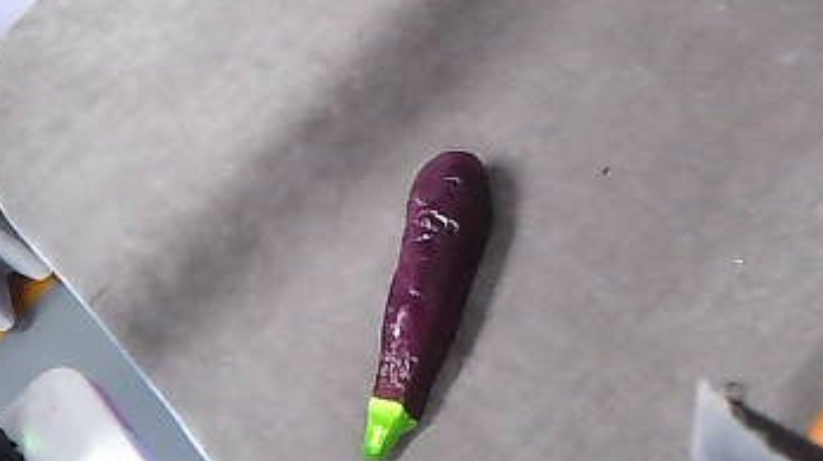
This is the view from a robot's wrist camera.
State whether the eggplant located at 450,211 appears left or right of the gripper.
right
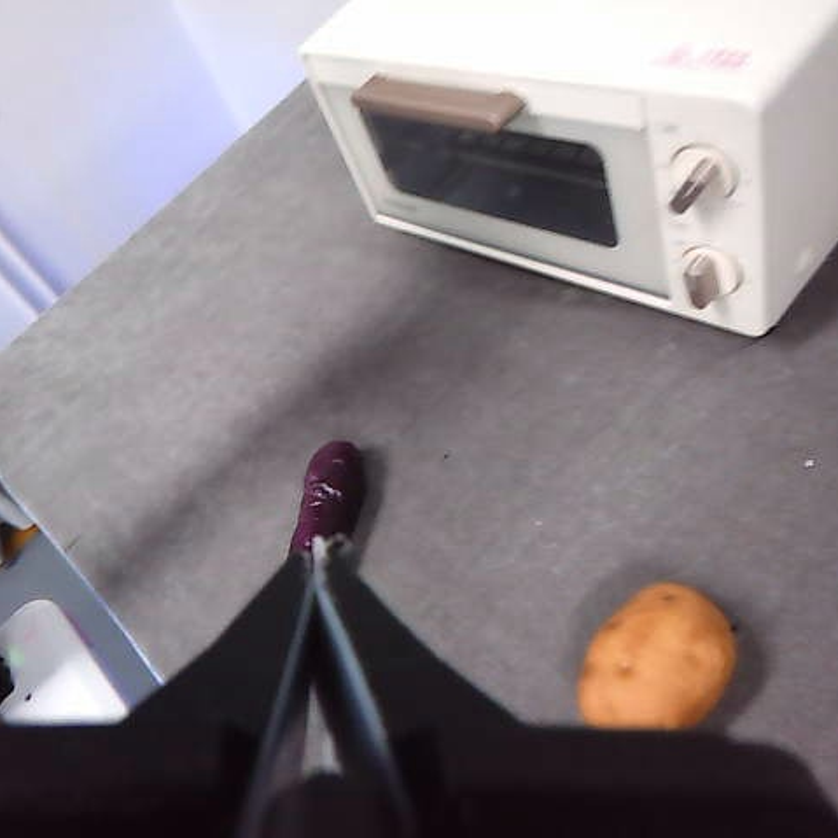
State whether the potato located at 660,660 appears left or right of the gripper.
right
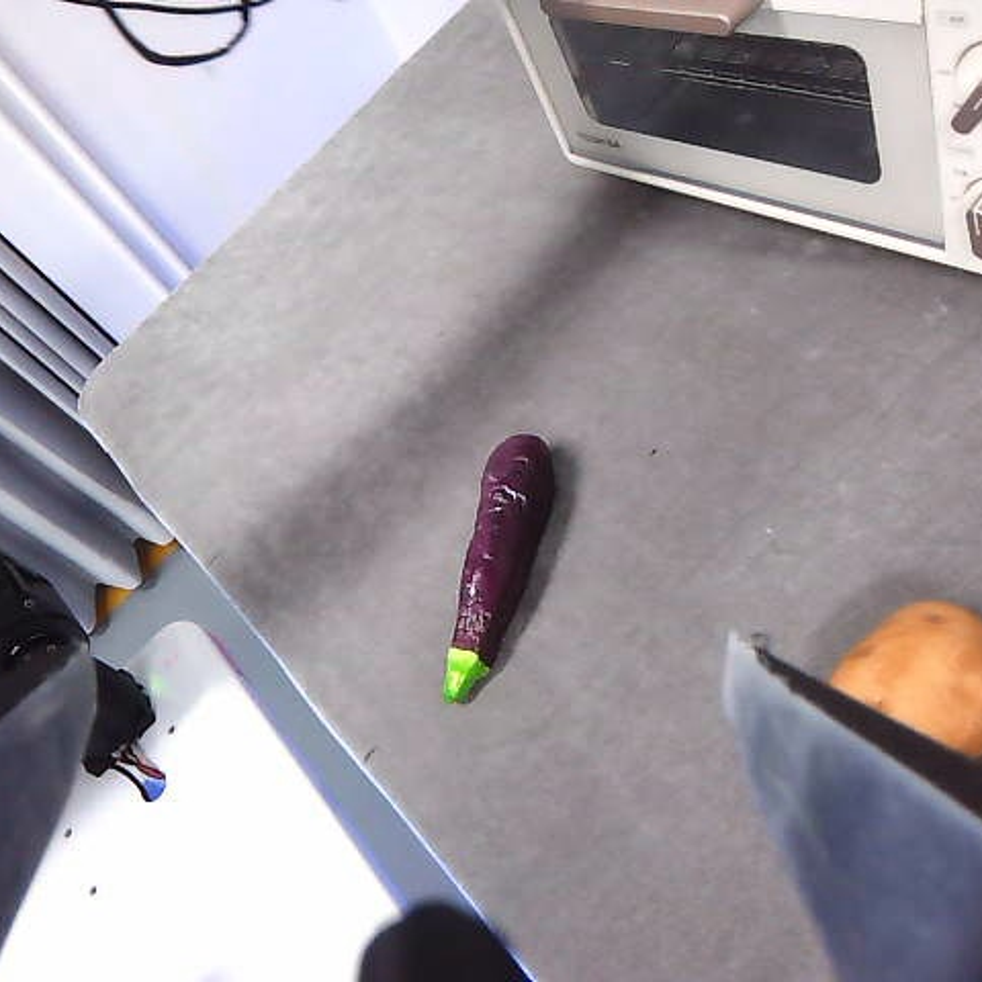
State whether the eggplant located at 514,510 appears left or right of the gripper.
right
